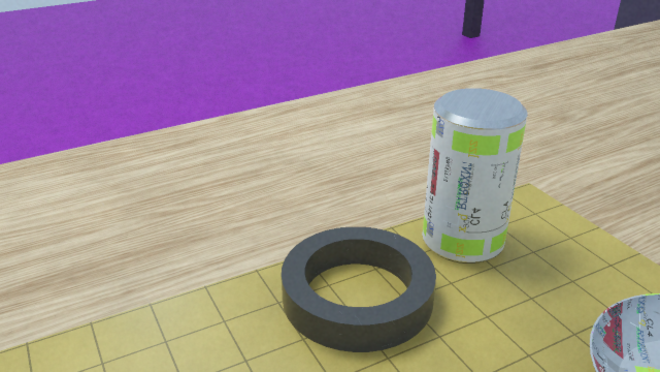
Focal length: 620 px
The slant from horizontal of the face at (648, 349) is 0°.
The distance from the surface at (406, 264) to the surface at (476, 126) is 4.4 in.
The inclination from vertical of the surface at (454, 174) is 0°.
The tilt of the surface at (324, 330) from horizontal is 90°.
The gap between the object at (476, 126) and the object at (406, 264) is 0.9 in.
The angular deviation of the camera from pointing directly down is 59°.
